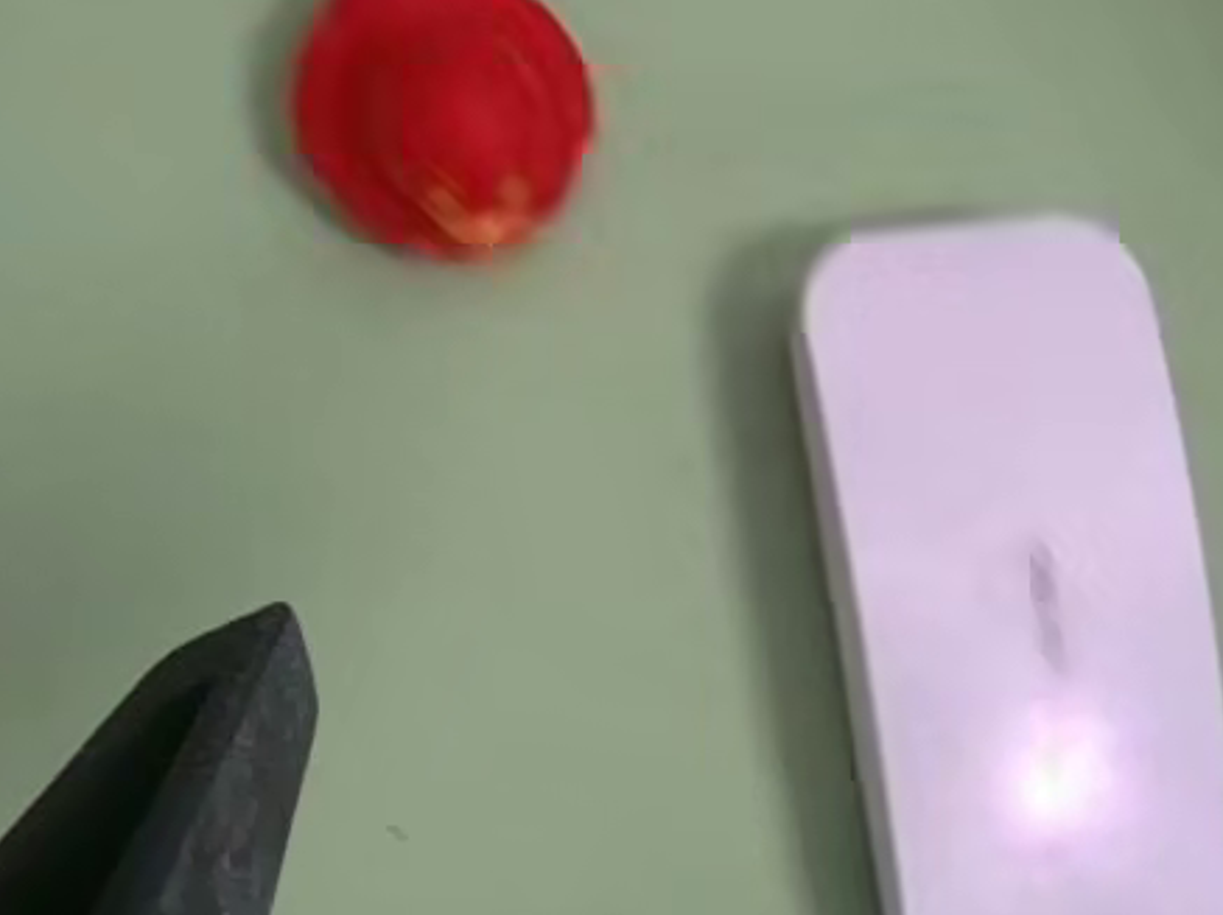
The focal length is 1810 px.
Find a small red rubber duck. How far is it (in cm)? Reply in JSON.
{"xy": [446, 74], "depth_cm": 26.0}
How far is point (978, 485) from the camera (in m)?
0.290
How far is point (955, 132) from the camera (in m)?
0.323
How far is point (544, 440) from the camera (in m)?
0.303
